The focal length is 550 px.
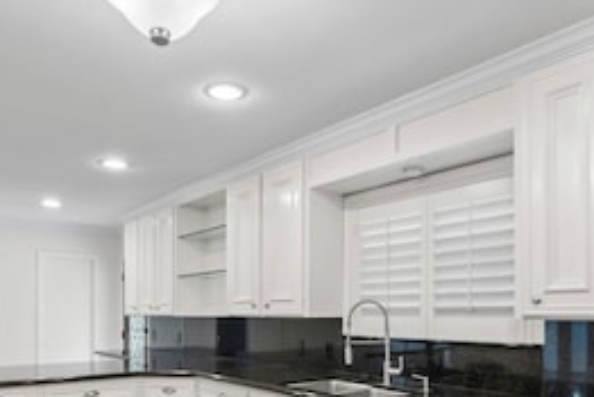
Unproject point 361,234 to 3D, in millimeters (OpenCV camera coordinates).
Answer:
(411, 262, 3460)

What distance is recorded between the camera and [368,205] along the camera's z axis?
11.3 ft

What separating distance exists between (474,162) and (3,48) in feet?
7.22

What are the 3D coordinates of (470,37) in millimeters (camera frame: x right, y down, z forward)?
(678, -588, 2303)

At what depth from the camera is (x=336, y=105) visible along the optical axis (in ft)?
9.86

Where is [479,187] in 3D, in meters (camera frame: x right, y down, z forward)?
(0.94, -0.03, 2.86)

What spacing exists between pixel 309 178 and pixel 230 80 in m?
0.98

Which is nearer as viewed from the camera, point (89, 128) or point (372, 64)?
point (372, 64)

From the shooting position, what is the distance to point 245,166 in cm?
407

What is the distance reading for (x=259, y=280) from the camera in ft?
12.1

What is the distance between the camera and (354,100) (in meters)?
2.95

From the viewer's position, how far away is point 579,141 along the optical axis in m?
2.15

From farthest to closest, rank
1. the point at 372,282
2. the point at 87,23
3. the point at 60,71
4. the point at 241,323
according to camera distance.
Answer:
1. the point at 241,323
2. the point at 372,282
3. the point at 60,71
4. the point at 87,23

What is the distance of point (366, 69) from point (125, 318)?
4.93 m

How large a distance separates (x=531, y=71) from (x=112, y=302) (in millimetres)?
6000

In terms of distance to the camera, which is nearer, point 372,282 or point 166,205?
point 372,282

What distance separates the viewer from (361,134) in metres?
3.17

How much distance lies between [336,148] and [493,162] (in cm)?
90

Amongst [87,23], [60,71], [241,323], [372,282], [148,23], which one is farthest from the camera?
[241,323]

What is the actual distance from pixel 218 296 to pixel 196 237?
62 cm

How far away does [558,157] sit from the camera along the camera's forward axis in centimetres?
220

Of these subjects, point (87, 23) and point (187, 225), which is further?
point (187, 225)

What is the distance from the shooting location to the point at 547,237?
85.4 inches
